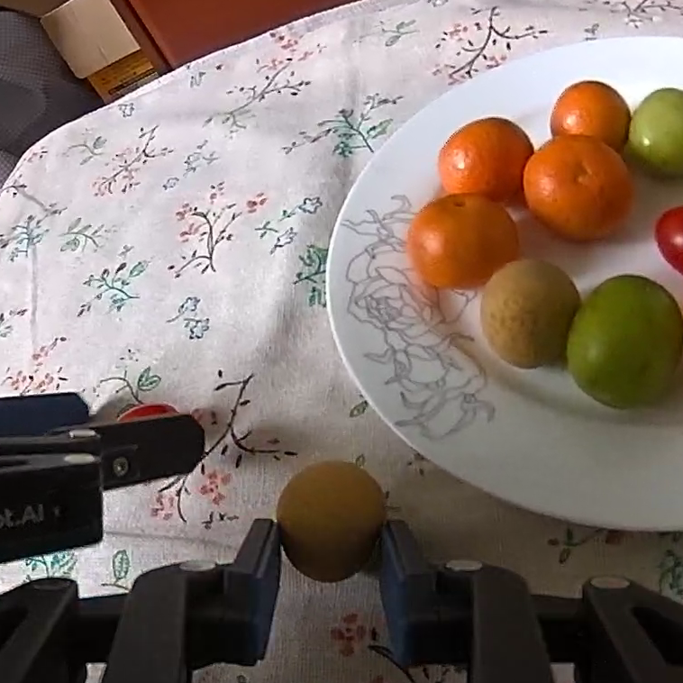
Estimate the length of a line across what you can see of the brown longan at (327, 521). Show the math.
Physical size ≈ 2.7 cm
Edge pixels: (308, 577), (348, 462)
Size in the image = √((348 − 308)² + (577 − 462)²) = 122 px
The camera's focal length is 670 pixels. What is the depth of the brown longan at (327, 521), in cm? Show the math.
Distance from the camera = focal length × physical size / size in the image = 670 × 2.7 / 122 = 14.8 cm
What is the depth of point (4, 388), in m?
0.291
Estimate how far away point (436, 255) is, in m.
0.195
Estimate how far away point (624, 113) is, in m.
0.196
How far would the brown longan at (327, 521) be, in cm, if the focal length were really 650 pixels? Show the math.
Distance from the camera = focal length × physical size / size in the image = 650 × 2.7 / 122 = 14.4 cm
